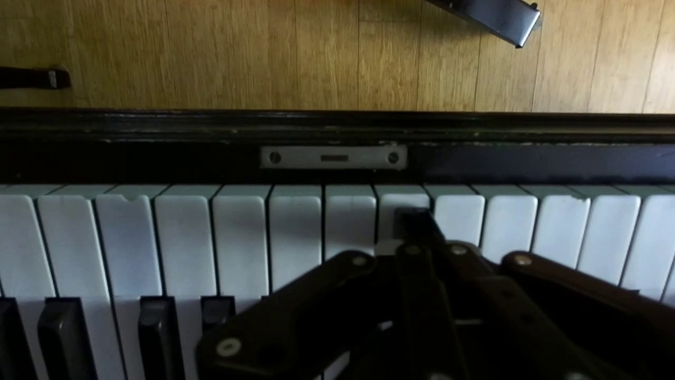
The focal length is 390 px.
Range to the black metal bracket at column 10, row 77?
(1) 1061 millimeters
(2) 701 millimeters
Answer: (2) 701 millimeters
